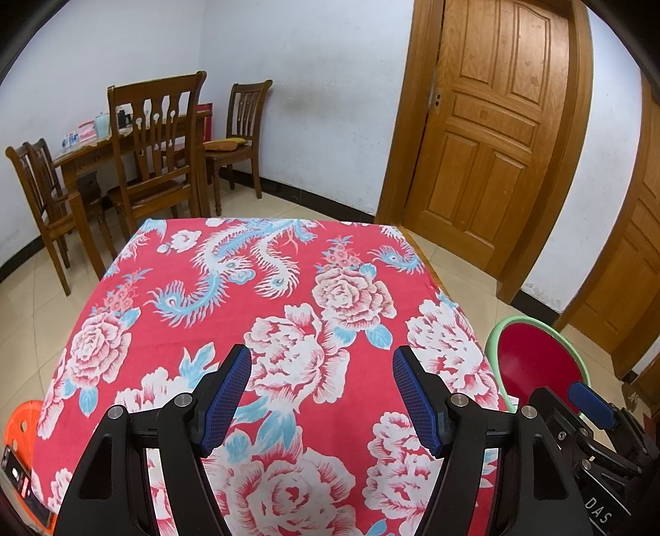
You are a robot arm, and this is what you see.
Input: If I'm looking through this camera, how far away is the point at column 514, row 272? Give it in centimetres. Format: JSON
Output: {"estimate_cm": 113.2}
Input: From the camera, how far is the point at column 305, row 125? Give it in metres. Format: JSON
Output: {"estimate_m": 1.443}
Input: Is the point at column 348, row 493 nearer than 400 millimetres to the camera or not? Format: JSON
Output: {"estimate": true}
